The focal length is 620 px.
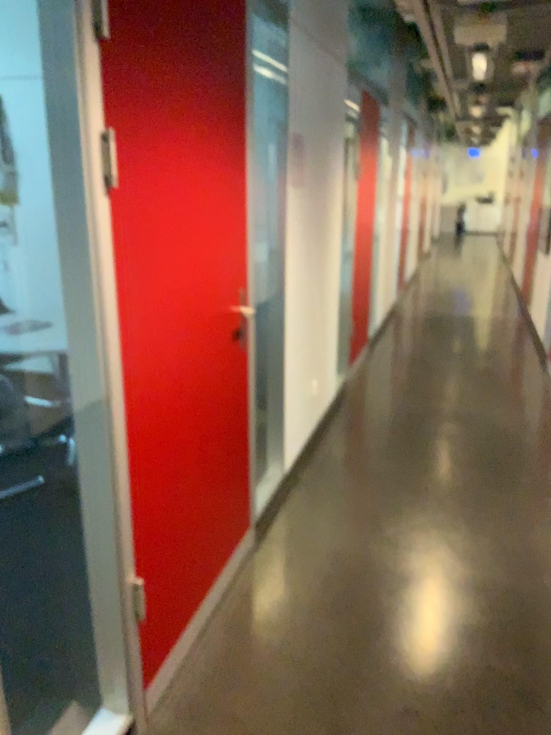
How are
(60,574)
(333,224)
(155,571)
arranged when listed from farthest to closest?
(333,224)
(60,574)
(155,571)

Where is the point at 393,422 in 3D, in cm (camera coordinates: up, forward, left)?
(-39, 386, -74)

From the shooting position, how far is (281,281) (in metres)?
2.93

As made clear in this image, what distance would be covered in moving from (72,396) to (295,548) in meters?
1.48

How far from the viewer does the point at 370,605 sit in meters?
2.30

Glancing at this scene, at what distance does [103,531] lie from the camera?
158 centimetres

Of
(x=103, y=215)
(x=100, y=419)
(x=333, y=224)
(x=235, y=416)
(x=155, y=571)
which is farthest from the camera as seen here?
(x=333, y=224)

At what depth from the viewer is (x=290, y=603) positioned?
2.30 meters

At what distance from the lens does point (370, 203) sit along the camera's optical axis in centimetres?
493

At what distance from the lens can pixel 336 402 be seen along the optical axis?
412 centimetres

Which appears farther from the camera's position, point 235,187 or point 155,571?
point 235,187

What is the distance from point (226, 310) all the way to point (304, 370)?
51.8 inches

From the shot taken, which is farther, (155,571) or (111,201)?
(155,571)

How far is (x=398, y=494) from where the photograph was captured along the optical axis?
3.08m

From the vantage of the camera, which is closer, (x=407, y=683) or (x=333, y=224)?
(x=407, y=683)

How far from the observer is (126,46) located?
1395 mm

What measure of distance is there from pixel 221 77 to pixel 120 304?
35.1 inches

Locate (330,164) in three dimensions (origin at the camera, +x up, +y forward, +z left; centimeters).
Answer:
(105, 335, -30)

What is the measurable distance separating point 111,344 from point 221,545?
3.64ft

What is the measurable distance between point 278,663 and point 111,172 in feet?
5.17

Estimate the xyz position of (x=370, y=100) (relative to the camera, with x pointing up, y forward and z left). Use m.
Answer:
(2.00, 4.80, -0.74)

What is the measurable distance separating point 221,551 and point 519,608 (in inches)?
44.2

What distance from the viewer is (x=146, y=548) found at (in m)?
1.69
